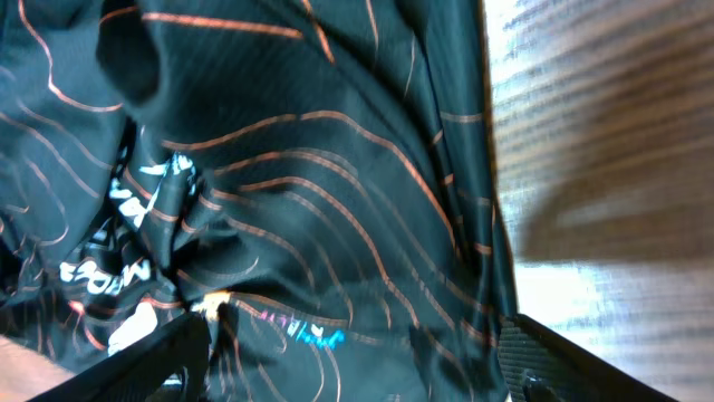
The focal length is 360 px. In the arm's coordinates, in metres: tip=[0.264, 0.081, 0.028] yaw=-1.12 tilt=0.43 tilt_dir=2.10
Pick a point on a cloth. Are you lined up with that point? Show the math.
Cloth: at (247, 182)
Where the gripper would land: (383, 282)
Error right in the image: about -0.038 m
Error up in the image: about 0.033 m
Image right, in the arm's axes = (cos(yaw), sin(yaw)) = (cos(-1.12), sin(-1.12)) = (0.436, -0.900)
Image up, in the arm's axes = (-sin(yaw), cos(yaw)) = (0.900, 0.436)
Move = error right * image right + error up * image up = -0.038 * (0.436, -0.900) + 0.033 * (0.900, 0.436) = (0.013, 0.049) m
Target = tip + move = (0.264, 0.081) + (0.013, 0.049) = (0.277, 0.130) m
Distance to move = sqrt(0.013^2 + 0.049^2) = 0.051 m
Lined up (within 0.02 m)? 0.051 >= 0.02, so no
